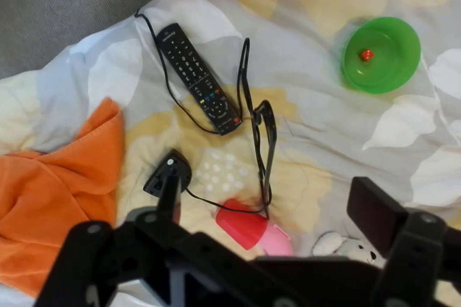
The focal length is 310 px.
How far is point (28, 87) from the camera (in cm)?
58.0
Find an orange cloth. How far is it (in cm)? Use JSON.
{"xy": [9, 201], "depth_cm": 54.8}
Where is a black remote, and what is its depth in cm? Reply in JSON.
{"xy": [176, 47], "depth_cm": 53.6}
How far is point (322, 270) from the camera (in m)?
0.09
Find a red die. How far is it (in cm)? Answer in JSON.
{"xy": [366, 54], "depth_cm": 52.3}
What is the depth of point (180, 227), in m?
0.11
